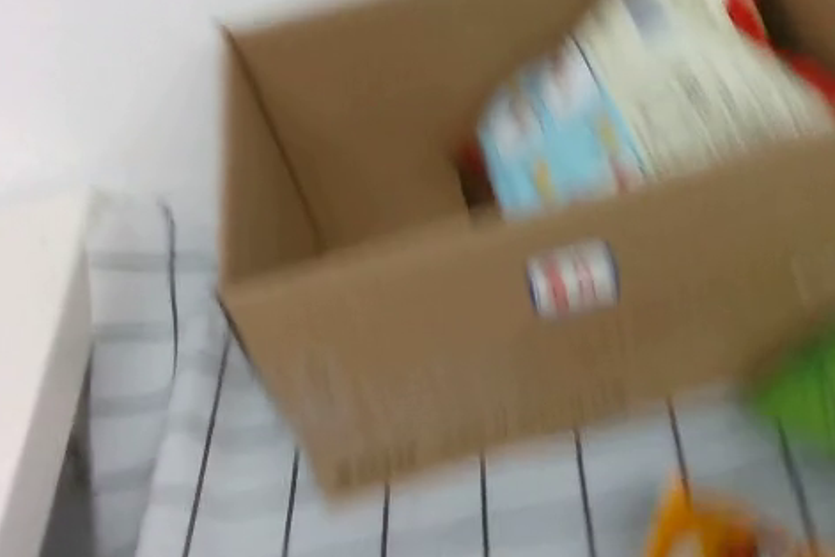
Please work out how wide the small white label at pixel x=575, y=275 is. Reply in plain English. I'd say 3.8 centimetres.
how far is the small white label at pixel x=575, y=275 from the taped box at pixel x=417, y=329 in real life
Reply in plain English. 7.3 centimetres or so.
